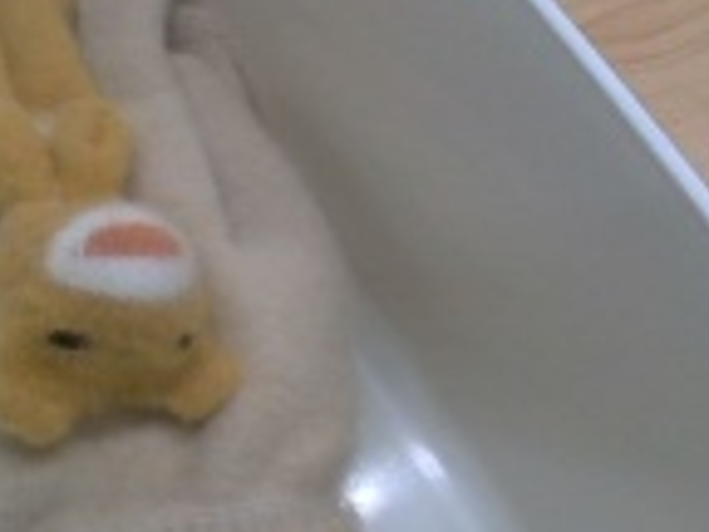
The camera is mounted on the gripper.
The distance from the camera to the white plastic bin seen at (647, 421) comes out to 171 mm.
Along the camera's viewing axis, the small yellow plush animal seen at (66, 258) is 162 mm out.
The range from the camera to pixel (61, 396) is 161 mm.
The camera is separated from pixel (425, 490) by 213 mm.
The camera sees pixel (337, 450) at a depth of 178 mm.
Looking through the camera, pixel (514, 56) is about 166 mm away.
